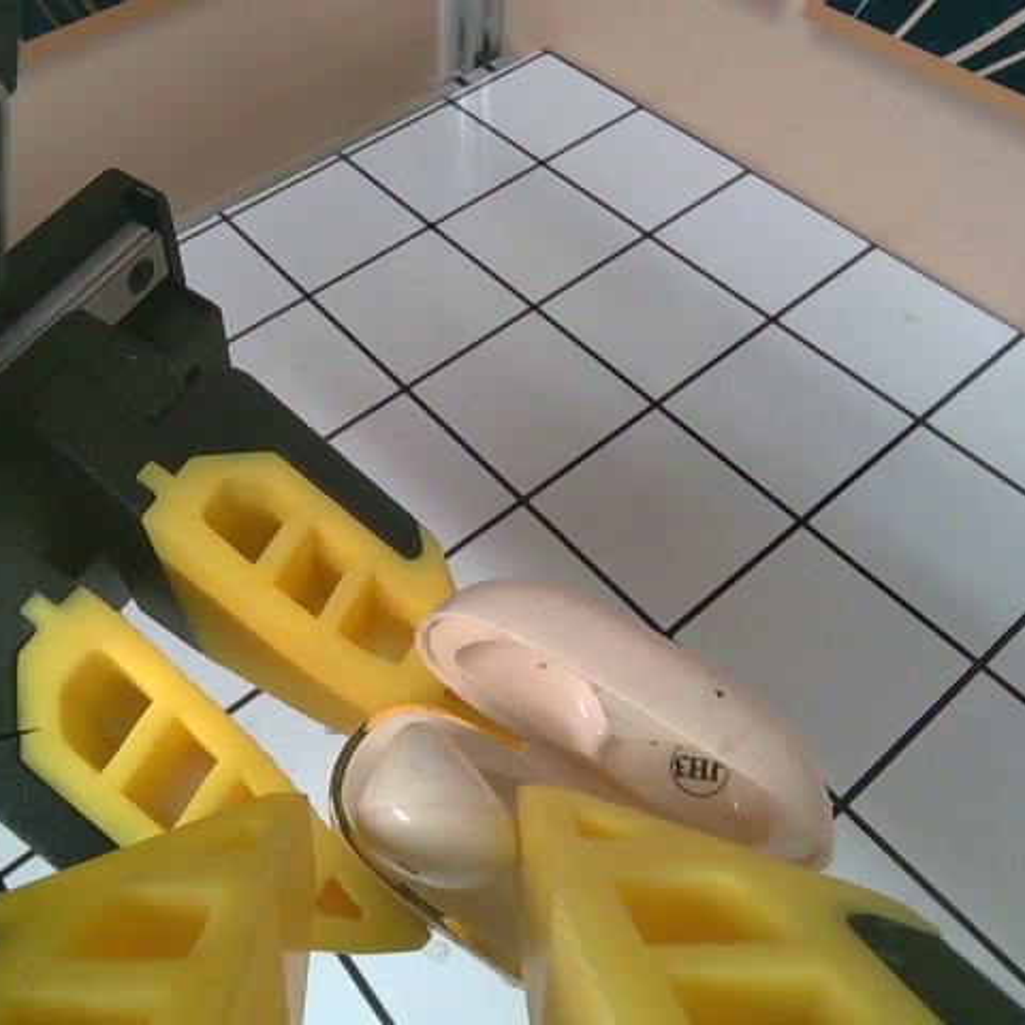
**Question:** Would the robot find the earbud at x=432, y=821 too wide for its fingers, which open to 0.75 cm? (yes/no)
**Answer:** yes

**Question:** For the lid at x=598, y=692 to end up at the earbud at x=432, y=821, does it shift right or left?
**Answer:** left

